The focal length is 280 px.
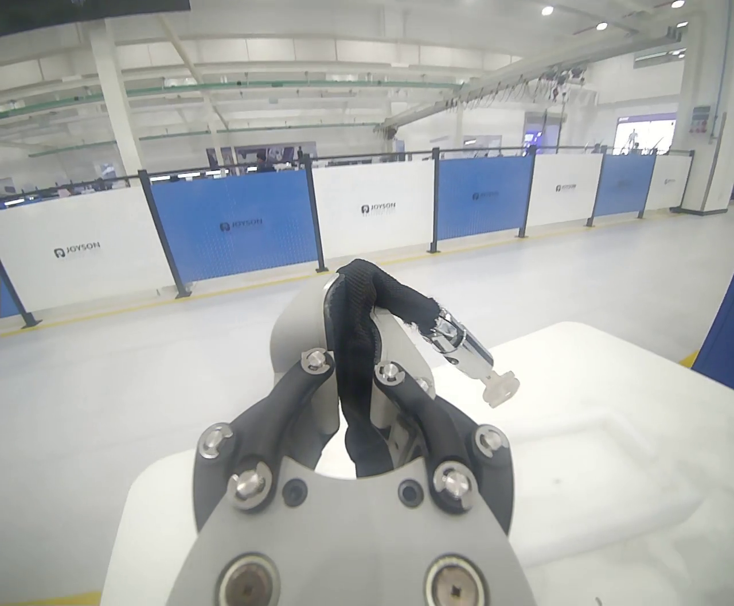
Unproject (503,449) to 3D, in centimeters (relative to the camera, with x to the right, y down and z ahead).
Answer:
(3.9, 3.9, 7.1)

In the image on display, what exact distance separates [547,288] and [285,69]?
5733 mm

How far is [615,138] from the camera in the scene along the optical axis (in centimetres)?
459.5

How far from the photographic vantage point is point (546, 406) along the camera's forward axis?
0.458 meters

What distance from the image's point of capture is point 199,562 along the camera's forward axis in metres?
0.048

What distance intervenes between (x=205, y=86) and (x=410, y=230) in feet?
15.292

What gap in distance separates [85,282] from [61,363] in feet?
3.190

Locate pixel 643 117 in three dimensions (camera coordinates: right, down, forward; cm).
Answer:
(495.9, -319.1, 417.8)

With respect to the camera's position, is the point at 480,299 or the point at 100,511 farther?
the point at 480,299

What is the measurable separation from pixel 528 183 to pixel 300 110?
4.544m

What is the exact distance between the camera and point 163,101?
443.3 centimetres

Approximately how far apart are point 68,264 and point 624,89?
8316 mm

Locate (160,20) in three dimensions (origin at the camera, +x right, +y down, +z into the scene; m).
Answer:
(-2.562, -3.690, 3.179)

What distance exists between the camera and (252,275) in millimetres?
3022

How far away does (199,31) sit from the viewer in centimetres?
374.4

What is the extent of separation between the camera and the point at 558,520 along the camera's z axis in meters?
0.291

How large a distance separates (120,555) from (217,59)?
6.320 meters

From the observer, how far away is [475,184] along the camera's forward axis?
3231 millimetres

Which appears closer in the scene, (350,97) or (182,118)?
(182,118)

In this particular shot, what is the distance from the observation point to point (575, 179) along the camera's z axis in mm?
3456

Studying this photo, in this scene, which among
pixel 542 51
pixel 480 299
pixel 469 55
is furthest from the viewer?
pixel 469 55

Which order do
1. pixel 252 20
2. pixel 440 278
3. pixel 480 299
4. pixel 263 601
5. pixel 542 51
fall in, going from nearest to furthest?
pixel 263 601
pixel 480 299
pixel 440 278
pixel 252 20
pixel 542 51

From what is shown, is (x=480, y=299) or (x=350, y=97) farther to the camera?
(x=350, y=97)
